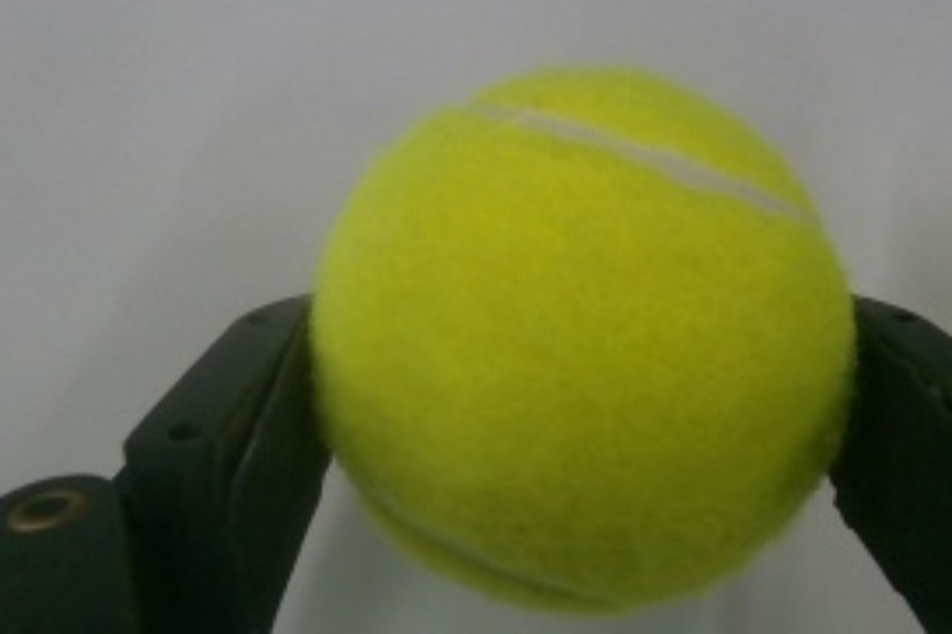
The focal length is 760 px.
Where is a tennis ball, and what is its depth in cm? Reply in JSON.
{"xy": [582, 306], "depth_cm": 7.7}
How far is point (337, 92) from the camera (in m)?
0.173
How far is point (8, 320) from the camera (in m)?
0.145
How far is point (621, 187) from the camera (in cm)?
8.0
